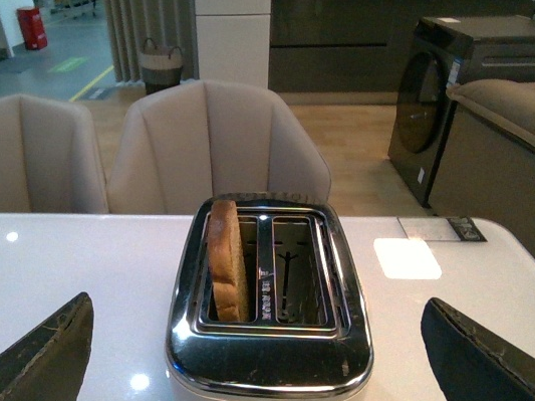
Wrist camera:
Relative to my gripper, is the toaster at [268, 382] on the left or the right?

Right.

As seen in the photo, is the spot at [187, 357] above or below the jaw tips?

Below.

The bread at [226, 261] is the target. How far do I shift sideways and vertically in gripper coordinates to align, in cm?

0.7 cm to the left; 11.3 cm down.

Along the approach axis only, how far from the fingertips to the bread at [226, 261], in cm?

Approx. 17.5 cm.

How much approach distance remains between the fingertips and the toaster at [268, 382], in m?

Approx. 0.095 m.

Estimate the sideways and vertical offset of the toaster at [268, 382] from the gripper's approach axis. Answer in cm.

2.1 cm to the right; 15.1 cm down.

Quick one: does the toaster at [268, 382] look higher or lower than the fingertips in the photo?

Lower.

